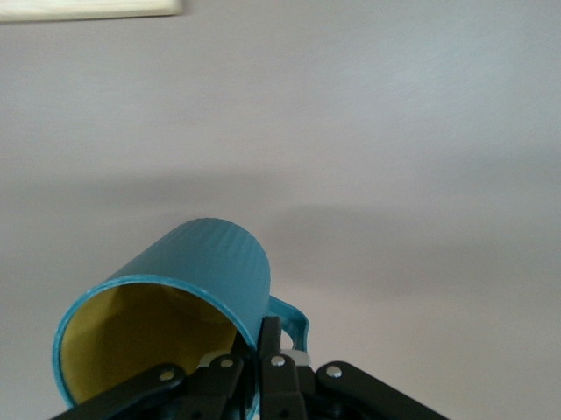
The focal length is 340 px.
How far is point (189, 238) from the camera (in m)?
0.168
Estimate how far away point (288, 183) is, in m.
0.302
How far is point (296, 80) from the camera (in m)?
0.282
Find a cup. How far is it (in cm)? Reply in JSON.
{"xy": [176, 306], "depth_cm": 22.4}
